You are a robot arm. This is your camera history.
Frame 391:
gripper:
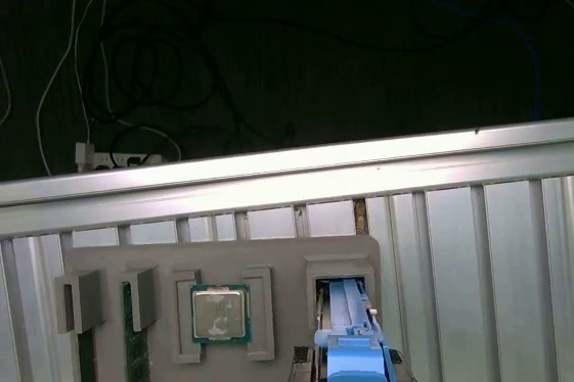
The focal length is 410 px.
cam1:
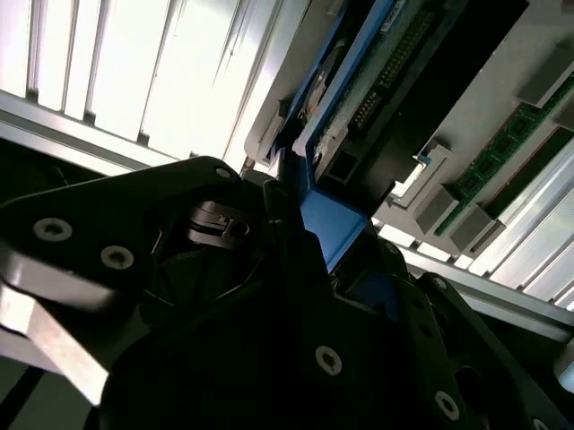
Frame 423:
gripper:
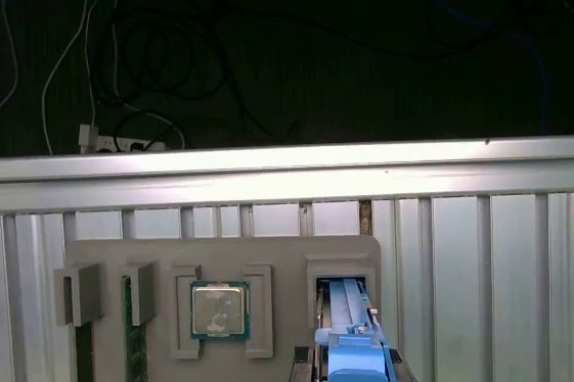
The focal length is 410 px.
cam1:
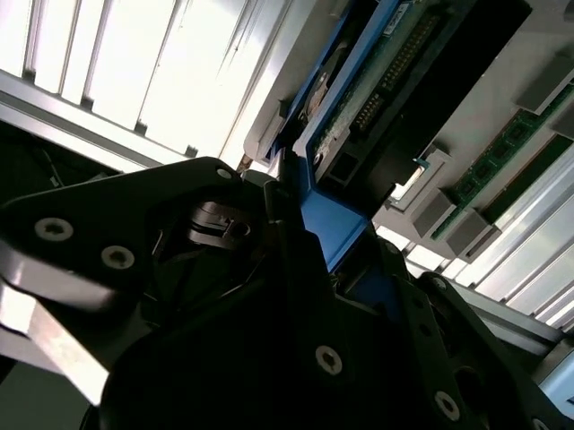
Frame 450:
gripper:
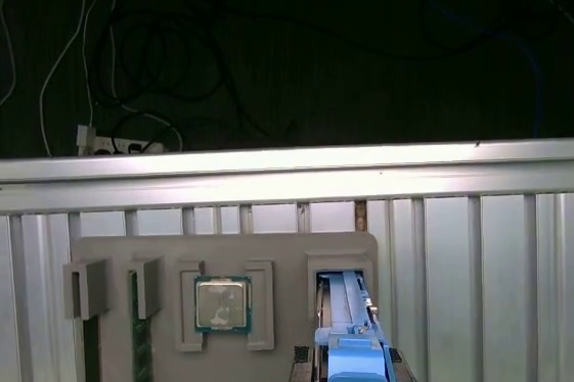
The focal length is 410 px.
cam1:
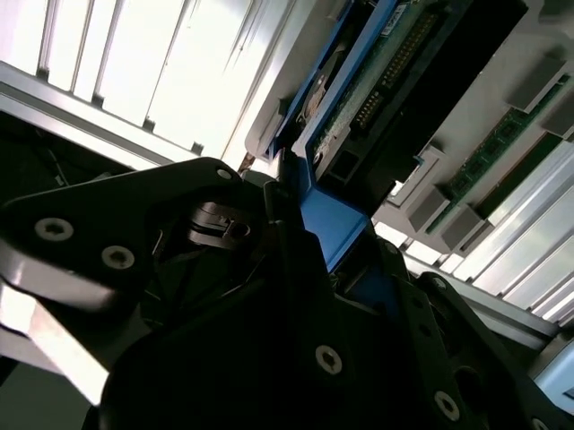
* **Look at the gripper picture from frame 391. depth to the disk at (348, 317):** 17.1 cm.
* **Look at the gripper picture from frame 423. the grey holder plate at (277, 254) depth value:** 26.2 cm.
